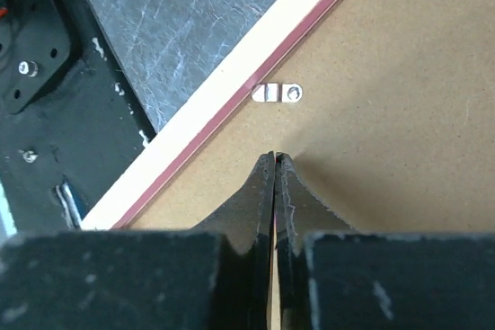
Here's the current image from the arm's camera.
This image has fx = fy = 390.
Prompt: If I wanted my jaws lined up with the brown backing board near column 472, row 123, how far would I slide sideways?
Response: 68 millimetres to the right

